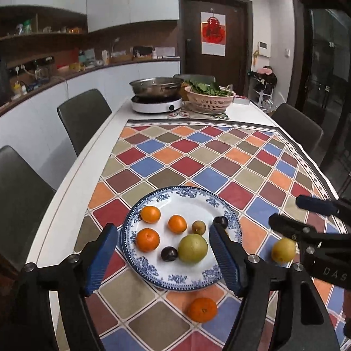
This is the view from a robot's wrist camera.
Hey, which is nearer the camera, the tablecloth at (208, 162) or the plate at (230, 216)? The plate, by the look of it.
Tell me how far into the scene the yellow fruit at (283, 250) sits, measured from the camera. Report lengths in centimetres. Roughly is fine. Depth: 22 cm.
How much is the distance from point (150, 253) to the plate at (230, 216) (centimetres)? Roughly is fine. Around 17 cm.
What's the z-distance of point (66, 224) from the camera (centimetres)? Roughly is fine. Looks like 29 cm.
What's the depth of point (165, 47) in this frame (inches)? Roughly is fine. Close to 62 in.
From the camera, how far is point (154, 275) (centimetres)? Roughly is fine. Roughly 22 cm from the viewpoint.
